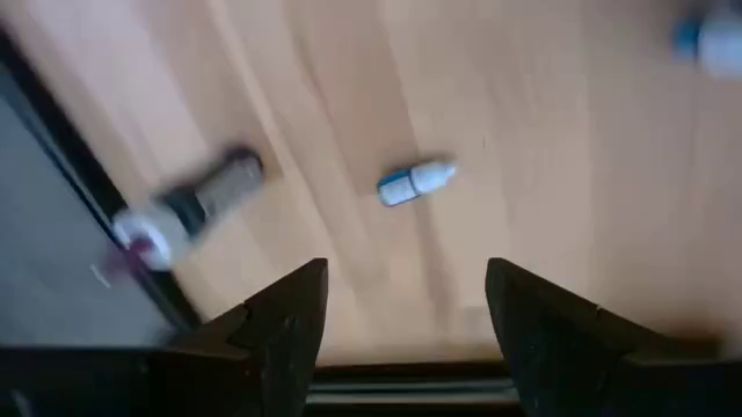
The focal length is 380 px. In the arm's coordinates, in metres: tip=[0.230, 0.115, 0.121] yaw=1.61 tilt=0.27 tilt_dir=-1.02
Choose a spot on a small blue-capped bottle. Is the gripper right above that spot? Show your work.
Small blue-capped bottle: pixel (416, 182)
Where the gripper would land: (444, 144)
Error right in the picture ≈ -0.014 m
Error up in the picture ≈ -0.019 m
Picture right, in the arm's axes = (cos(yaw), sin(yaw)) = (cos(1.61), sin(1.61)) = (-0.039, 0.999)
Picture up, in the arm's axes = (-sin(yaw), cos(yaw)) = (-0.999, -0.039)
Move = error right · picture right + error up · picture up = -0.014 · (-0.039, 0.999) + (-0.019) · (-0.999, -0.039) = (0.020, -0.013) m
New position = tip + move = (0.230, 0.115) + (0.020, -0.013) = (0.250, 0.102) m
Distance to move = √(0.020² + (-0.013)²) = 0.024 m
Lined up (within 0.02 m)? 0.024 ≥ 0.02, so no
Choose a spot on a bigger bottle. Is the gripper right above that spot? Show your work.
Bigger bottle: pixel (191, 211)
Where the gripper would land: (444, 144)
Error right in the picture ≈ -0.122 m
Error up in the picture ≈ -0.020 m
Picture right, in the arm's axes = (cos(yaw), sin(yaw)) = (cos(1.61), sin(1.61)) = (-0.039, 0.999)
Picture up, in the arm's axes = (-sin(yaw), cos(yaw)) = (-0.999, -0.039)
Move = error right · picture right + error up · picture up = -0.122 · (-0.039, 0.999) + (-0.020) · (-0.999, -0.039) = (0.025, -0.121) m
New position = tip + move = (0.230, 0.115) + (0.025, -0.121) = (0.255, -0.006) m
Distance to move = √(0.025² + (-0.121)²) = 0.124 m
Lined up (within 0.02 m)? 0.124 ≥ 0.02, so no
